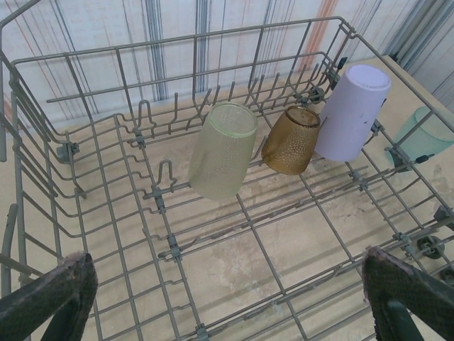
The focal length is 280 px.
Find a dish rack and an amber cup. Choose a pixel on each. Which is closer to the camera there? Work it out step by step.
Dish rack: pixel (90, 182), depth ≈ 42.5 cm
Amber cup: pixel (287, 150), depth ≈ 37.8 cm
Depths: 37.8 < 42.5
Closer: amber cup
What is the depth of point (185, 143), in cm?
48.9
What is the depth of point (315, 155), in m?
0.50
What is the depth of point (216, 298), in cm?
35.8
